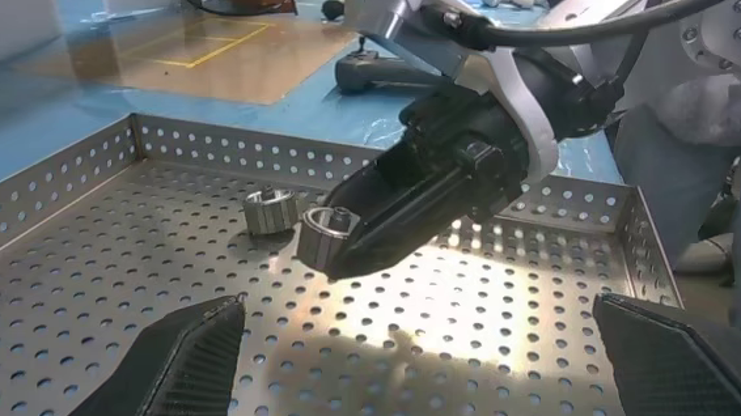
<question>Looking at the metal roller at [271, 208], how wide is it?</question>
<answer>3.4cm.</answer>
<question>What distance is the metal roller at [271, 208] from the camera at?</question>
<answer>32.1cm.</answer>
